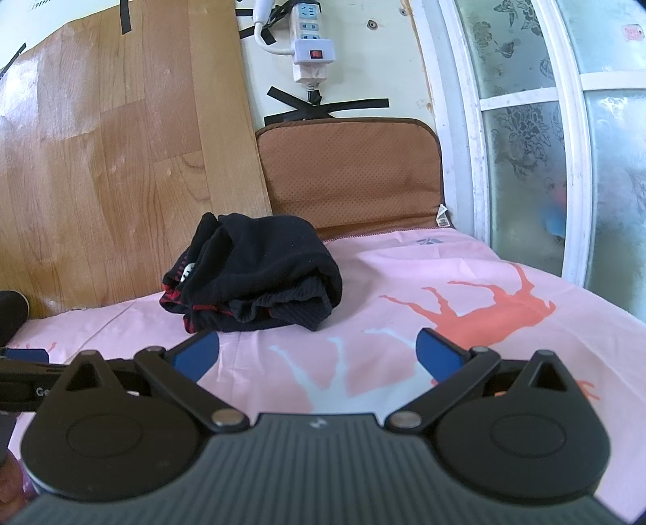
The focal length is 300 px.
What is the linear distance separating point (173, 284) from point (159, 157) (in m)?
0.249

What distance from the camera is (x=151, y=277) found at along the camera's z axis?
1.554 ft

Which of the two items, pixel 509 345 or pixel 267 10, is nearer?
pixel 509 345

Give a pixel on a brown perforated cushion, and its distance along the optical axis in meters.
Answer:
(351,170), 0.501 meters

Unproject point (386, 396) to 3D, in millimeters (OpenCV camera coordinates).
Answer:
(46, 87, 176)

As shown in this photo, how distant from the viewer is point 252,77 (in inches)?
17.27

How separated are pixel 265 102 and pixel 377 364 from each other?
0.443 meters

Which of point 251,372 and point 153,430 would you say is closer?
point 153,430

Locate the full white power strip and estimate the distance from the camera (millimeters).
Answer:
(311,45), 384 millimeters

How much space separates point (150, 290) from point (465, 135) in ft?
2.169

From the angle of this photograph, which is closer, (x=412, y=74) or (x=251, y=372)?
(x=251, y=372)

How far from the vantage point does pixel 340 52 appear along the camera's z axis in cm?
45.8

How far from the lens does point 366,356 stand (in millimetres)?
222

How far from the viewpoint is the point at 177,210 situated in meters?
0.460

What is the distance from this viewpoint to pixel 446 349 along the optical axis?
0.103 metres

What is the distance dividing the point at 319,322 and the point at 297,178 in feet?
0.941

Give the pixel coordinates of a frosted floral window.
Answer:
[524, 121]

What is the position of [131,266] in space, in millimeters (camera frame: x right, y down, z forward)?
(-325, 10, 463)

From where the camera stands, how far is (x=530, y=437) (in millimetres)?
41

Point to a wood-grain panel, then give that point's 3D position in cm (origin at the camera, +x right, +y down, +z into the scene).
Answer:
[121,162], at (-33.0, -16.9, 41.8)

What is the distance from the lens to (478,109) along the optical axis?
0.454m
